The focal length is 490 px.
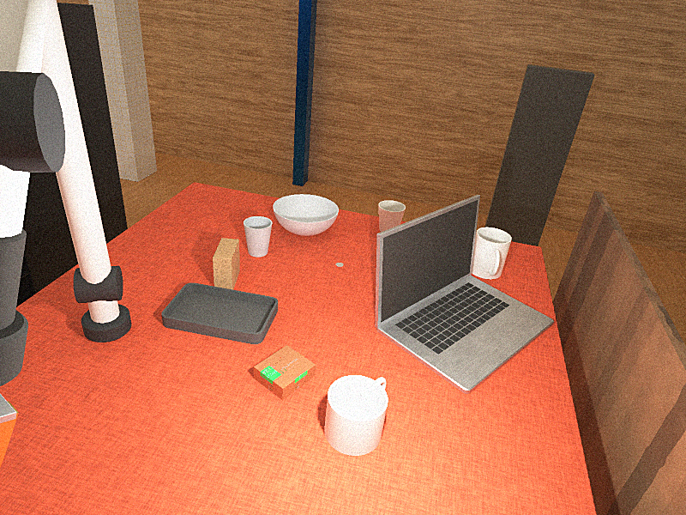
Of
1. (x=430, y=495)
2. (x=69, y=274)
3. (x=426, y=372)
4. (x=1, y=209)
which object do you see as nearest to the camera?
(x=1, y=209)

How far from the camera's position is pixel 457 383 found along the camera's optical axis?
0.882m

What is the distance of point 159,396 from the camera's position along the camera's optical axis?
31.96 inches

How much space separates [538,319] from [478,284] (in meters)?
0.159

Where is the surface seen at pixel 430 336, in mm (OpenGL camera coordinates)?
(174, -159, -985)

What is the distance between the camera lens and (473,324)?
3.392 ft

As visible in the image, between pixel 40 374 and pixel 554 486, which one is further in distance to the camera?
pixel 40 374

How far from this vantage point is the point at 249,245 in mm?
1198

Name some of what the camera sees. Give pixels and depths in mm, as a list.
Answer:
- laptop (448, 299): 1102 mm
- box (226, 263): 1041 mm
- cup (390, 216): 1337 mm
- bowl (305, 213): 1404 mm

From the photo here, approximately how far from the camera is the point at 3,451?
0.356 meters

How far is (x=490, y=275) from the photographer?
1213mm

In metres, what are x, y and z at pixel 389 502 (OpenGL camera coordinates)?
(0.065, -0.341, -0.687)

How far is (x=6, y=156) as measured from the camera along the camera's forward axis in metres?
0.304

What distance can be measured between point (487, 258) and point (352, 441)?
62.9 centimetres

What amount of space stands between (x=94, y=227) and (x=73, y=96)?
0.688 feet

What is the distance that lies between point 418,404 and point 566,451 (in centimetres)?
24.3

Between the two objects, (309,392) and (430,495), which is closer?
(430,495)

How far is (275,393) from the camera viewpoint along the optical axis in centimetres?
83.4
